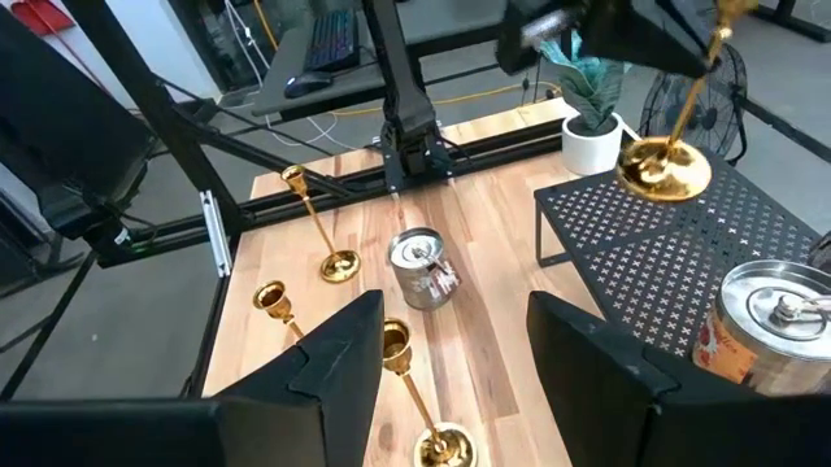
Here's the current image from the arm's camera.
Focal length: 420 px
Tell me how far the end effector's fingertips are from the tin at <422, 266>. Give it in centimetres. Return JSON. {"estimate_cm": 42.8}
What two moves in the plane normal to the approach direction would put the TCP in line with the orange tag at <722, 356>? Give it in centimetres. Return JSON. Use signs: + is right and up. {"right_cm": 19.2, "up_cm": -12.1}
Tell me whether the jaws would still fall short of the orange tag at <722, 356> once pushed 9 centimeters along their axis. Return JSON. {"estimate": true}
